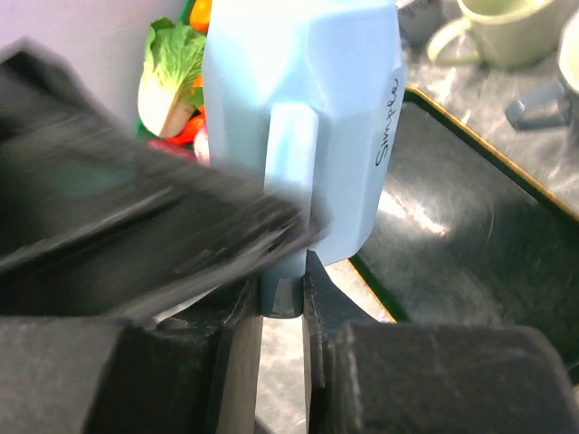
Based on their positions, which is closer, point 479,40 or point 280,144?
point 280,144

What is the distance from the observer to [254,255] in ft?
0.250

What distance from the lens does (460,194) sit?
0.359 meters

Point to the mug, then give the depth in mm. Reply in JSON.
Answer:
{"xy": [308, 108], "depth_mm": 106}

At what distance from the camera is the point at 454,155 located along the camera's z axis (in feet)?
1.208

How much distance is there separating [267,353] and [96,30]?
22.01 inches

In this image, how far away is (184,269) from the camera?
7.3cm

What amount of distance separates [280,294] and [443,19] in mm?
417

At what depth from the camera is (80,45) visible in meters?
0.551

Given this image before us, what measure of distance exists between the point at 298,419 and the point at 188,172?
16.73 inches

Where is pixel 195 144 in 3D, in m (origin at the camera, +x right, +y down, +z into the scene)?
(-0.145, -0.102, 0.513)

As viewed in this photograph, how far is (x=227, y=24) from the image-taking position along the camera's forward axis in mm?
108

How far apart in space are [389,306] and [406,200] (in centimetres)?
11.6

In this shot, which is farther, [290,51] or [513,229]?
[513,229]

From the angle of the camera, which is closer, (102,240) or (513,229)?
(102,240)

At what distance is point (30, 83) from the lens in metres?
0.124

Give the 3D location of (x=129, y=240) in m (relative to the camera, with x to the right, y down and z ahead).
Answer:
(-0.035, 0.005, 0.074)

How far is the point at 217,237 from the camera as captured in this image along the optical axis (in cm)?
7.4
